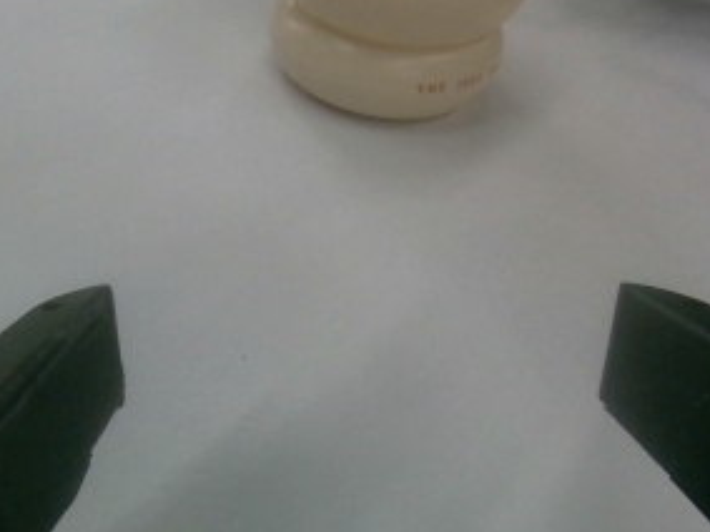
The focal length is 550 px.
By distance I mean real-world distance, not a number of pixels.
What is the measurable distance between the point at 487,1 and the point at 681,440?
0.166 metres

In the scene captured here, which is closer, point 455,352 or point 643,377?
point 643,377

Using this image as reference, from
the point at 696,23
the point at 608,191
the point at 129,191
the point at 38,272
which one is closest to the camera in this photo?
the point at 38,272

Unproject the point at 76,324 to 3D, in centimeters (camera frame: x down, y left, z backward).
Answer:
(0.8, 4.0, -7.5)

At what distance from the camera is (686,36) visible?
0.333 meters

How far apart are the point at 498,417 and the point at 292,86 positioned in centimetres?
16.3

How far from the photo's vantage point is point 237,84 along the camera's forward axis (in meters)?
0.234

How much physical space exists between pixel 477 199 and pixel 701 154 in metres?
0.118

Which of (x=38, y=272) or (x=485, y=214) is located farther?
(x=485, y=214)

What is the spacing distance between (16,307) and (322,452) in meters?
0.097

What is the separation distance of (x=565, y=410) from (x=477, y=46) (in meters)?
0.140

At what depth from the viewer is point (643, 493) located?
14.6 centimetres

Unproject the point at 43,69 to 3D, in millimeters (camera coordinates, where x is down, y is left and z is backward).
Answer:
(-84, 132, -221)

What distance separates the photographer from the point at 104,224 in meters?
0.173

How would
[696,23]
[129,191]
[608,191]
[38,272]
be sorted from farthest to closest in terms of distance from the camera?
[696,23], [608,191], [129,191], [38,272]

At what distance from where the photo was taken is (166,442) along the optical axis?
132 millimetres

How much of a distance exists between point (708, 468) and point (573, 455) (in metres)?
0.077

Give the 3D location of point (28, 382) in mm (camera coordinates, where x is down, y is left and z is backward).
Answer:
(14, 40, -63)

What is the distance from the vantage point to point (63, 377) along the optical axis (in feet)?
0.230

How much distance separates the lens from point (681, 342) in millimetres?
81

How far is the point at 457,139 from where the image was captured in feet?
0.766

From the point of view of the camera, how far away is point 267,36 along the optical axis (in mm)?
263
